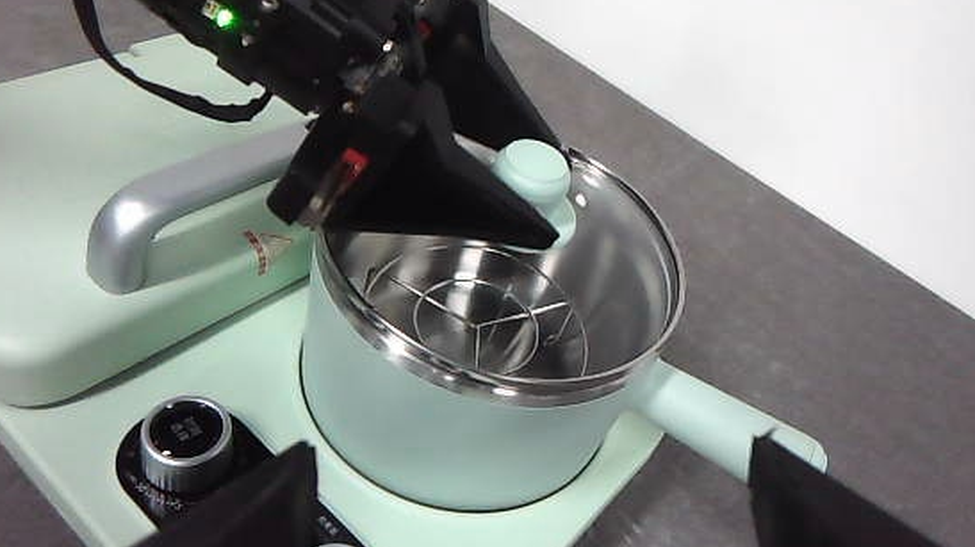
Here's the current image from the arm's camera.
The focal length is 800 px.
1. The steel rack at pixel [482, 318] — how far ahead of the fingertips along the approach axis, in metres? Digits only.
0.26
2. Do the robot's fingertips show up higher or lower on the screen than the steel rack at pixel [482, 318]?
lower
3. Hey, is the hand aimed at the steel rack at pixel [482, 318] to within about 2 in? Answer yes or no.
no
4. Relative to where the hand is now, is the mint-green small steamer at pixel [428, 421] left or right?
left
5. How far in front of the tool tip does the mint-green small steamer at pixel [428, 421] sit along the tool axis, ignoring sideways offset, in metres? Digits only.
0.16
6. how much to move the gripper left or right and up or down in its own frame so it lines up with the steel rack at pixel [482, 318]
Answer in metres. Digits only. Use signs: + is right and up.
[-0.03, -0.09]
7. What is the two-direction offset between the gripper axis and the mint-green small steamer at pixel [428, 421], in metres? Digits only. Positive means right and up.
[-0.04, -0.09]
